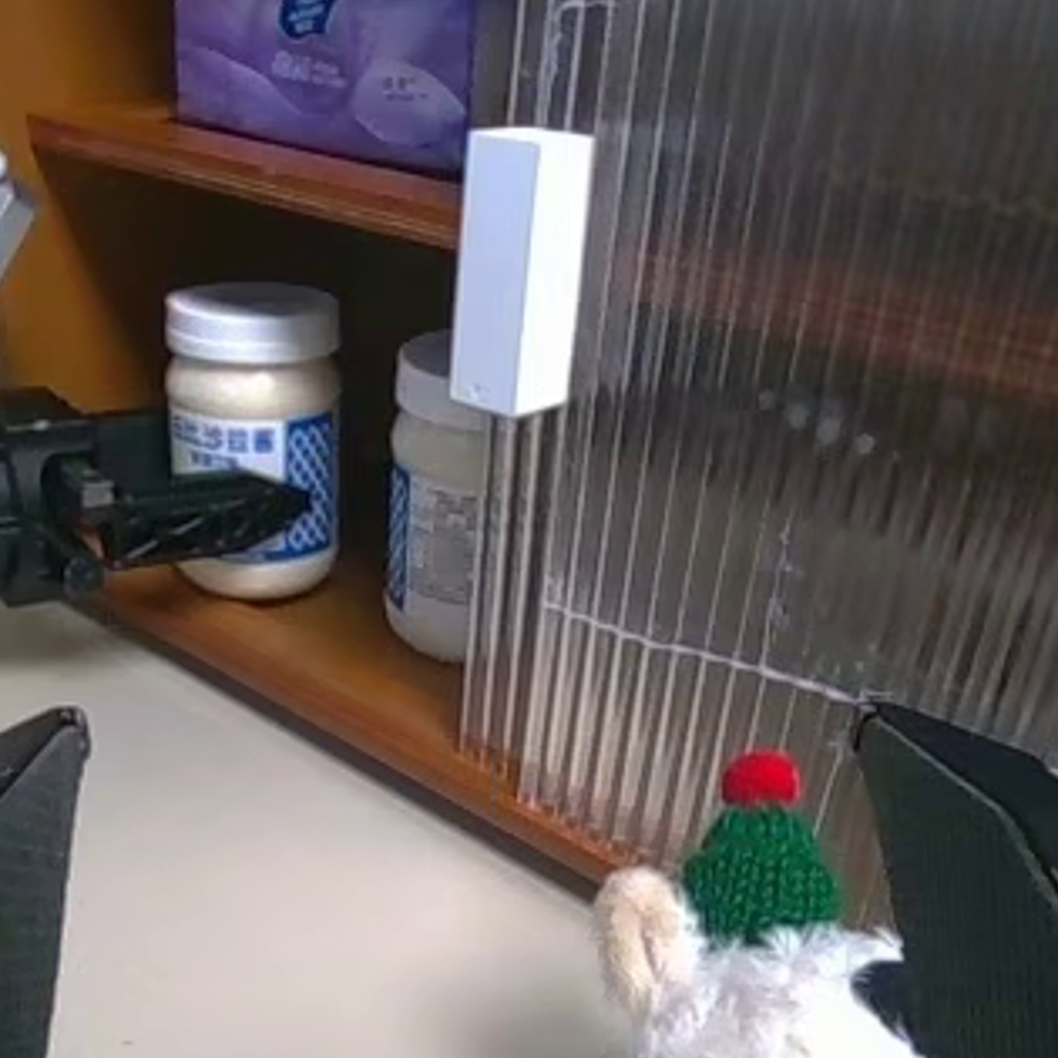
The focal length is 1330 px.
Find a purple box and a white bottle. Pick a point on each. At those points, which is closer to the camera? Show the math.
Purple box: at (340, 21), depth ≈ 33.9 cm
White bottle: at (253, 374), depth ≈ 38.7 cm
Depths: 33.9 < 38.7
Closer to the camera: purple box
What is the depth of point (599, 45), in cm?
25.2
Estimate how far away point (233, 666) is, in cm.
40.1
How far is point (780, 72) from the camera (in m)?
0.23
